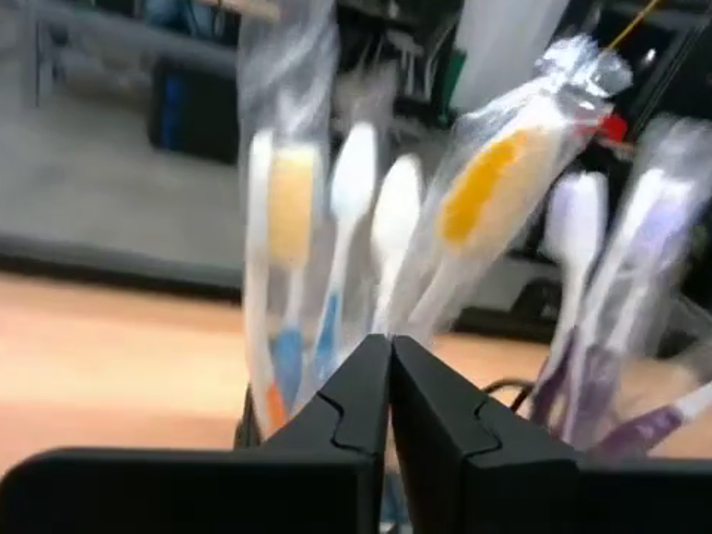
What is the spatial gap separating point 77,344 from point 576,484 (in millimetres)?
289

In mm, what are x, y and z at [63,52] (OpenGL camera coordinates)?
(-1603, 1171, -2562)

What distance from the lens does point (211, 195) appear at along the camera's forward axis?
2343 mm

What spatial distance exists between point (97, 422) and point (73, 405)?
0.015 metres

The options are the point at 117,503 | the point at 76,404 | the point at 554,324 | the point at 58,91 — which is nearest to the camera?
the point at 117,503

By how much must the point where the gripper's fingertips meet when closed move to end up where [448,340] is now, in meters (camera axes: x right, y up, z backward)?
(0.068, -0.039, -0.282)

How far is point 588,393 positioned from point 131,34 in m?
2.847

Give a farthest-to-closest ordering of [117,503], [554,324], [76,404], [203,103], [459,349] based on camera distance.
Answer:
[203,103]
[554,324]
[459,349]
[76,404]
[117,503]

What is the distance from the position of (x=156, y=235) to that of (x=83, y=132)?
39.47 inches

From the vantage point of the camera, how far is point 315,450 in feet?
0.191

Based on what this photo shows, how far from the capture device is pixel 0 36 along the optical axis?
10.645 ft

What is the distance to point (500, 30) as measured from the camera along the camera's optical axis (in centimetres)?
471.6

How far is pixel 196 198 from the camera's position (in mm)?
2263

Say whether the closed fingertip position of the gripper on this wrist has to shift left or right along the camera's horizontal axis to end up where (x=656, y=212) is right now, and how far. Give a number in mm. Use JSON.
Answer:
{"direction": "right", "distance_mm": 96}

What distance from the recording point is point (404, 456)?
0.089 m

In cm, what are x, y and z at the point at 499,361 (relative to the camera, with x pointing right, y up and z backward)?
(11.5, -7.6, -39.1)

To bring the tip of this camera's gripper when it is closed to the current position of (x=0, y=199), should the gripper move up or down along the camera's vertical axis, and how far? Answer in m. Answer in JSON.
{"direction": "up", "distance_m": 0.274}

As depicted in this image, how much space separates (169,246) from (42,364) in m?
1.723

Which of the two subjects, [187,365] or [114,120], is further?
[114,120]

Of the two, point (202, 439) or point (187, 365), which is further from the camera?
point (187, 365)

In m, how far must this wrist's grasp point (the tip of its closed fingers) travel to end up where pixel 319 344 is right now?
0.026

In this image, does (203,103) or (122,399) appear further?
(203,103)

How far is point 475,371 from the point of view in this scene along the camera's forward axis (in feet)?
1.208

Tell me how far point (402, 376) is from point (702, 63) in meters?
4.298

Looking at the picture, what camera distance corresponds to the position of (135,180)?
7.287 ft

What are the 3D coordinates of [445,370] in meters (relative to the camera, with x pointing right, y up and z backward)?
(0.016, -0.018, -0.085)

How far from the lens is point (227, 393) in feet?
0.893
